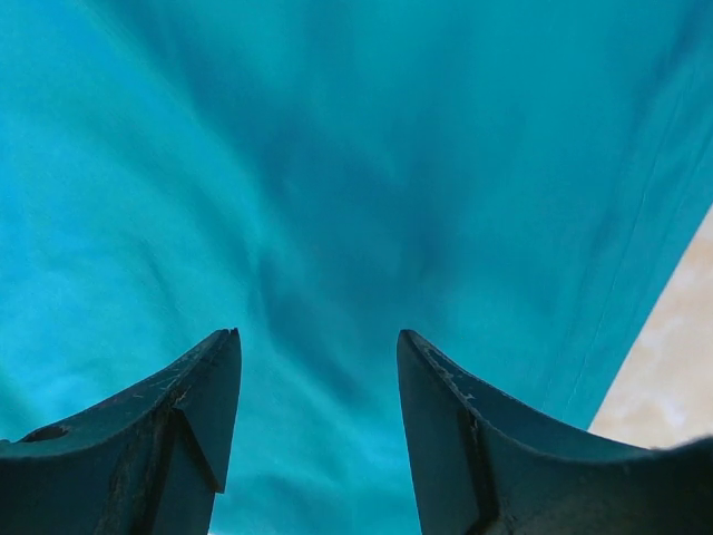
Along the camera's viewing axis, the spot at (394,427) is 18.3 centimeters out.
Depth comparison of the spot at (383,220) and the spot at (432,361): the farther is the spot at (383,220).
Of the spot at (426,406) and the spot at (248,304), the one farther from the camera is the spot at (248,304).
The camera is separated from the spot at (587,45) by 13.7 centimeters.
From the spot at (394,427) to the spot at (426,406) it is 8.0 centimeters.
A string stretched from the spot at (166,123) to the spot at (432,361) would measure 10.9 centimeters.
